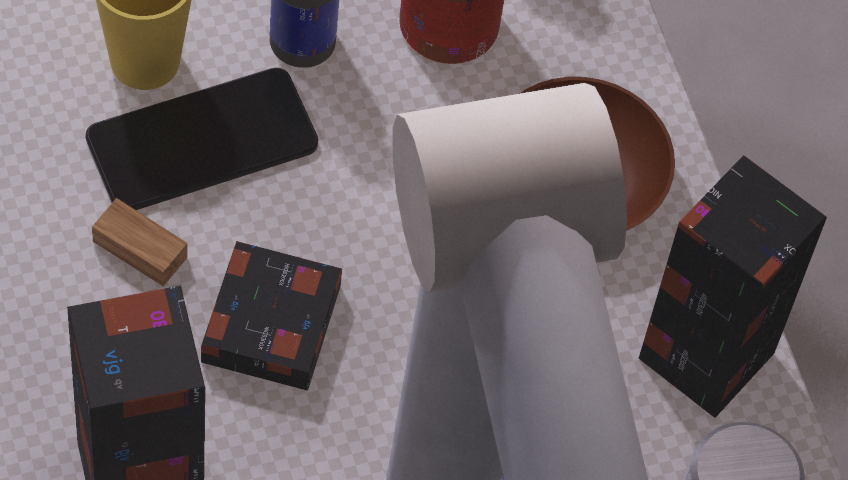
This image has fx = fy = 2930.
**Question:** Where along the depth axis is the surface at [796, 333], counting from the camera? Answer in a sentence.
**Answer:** The scene depth at the surface at [796, 333] is 2.95 metres.

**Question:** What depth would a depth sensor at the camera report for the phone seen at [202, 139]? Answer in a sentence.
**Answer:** The distance between the camera and the phone seen at [202, 139] comes out to 2.08 metres.

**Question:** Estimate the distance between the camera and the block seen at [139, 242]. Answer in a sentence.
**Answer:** Judging by eye, the block seen at [139, 242] is 2.03 metres from the camera.

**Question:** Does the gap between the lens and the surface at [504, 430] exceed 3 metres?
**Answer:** Nope.

